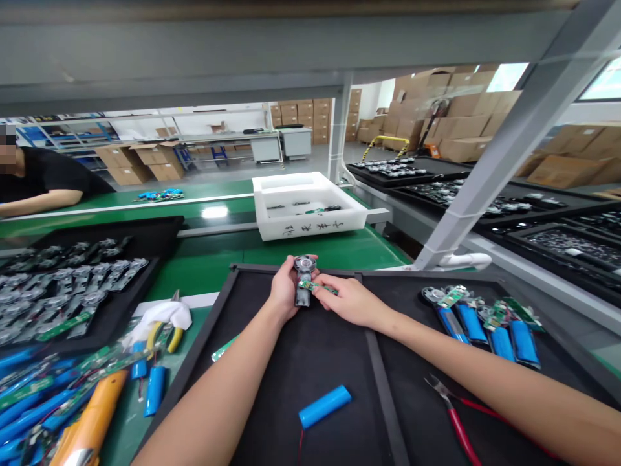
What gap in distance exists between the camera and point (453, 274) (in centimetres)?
43.9

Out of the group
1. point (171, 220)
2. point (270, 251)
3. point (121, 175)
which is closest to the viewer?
point (270, 251)

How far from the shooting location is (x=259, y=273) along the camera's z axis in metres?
0.44

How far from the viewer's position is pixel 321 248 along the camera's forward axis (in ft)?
2.02

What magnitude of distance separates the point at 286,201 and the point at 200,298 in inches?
20.85

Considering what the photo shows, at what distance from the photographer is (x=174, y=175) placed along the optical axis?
11.144ft

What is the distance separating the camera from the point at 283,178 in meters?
0.96

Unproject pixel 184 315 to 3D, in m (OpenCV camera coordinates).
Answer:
(-0.245, 0.213, 0.369)

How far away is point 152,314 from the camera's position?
0.36 meters

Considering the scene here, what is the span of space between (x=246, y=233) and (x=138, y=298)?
14.73 inches

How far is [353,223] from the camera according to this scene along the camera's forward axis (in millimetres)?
631

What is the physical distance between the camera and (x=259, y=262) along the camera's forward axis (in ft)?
1.80

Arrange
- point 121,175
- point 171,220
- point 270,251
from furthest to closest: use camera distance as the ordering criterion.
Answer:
point 121,175 → point 171,220 → point 270,251

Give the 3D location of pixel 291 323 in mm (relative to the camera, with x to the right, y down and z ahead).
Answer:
(-35, 214, 356)

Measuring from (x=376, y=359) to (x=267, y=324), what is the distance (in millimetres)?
167

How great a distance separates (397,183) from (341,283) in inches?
32.56

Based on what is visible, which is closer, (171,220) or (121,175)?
(171,220)

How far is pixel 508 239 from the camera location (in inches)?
22.44

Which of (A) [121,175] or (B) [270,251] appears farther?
(A) [121,175]

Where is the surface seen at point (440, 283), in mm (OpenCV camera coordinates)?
(260, 136, 428)

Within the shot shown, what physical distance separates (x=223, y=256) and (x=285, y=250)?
7.22 inches

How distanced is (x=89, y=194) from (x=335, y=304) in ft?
5.26
